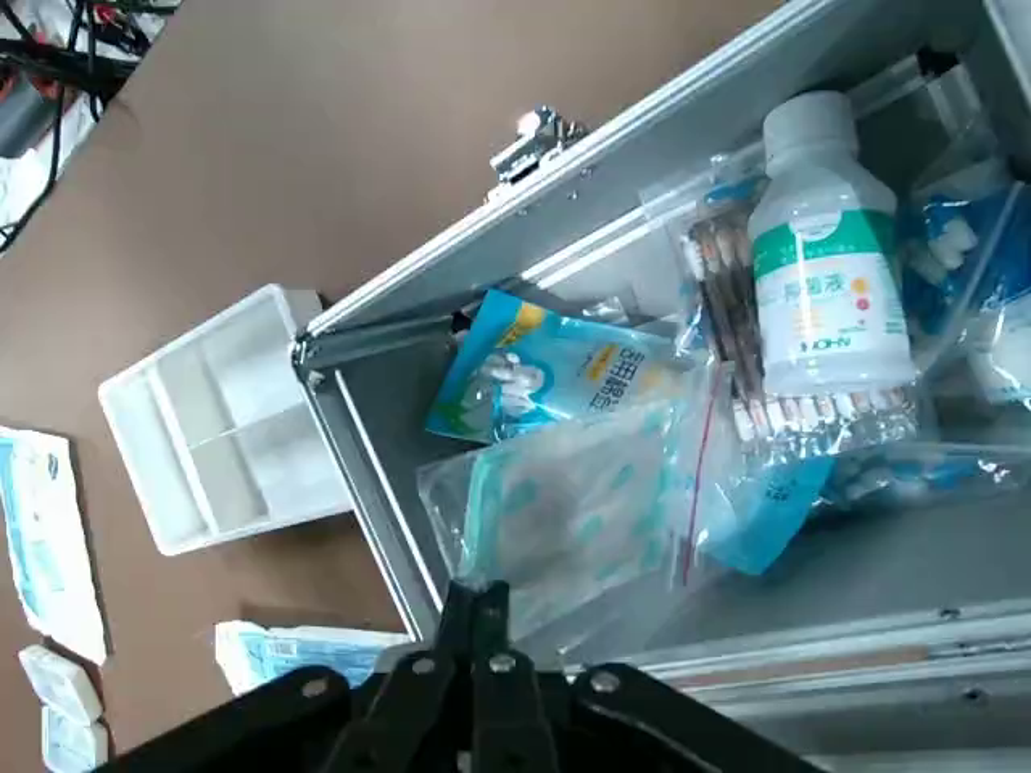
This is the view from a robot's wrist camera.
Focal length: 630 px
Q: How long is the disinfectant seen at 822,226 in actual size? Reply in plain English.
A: 9.9 centimetres or so.
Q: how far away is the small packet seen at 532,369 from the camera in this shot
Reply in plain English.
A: Close to 27.8 centimetres.
